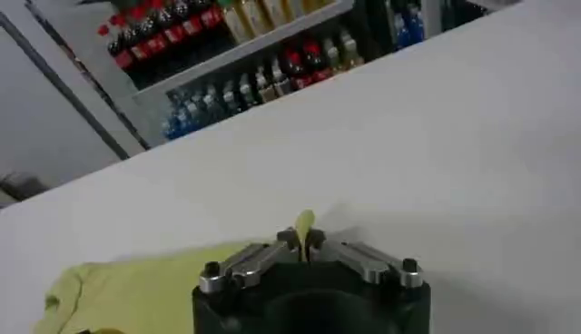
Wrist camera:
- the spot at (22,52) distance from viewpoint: 63.4 in.
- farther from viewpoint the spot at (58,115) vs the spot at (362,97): The spot at (58,115).
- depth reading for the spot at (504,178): 8.1 in.
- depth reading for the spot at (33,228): 17.3 in.
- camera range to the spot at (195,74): 43.4 in.
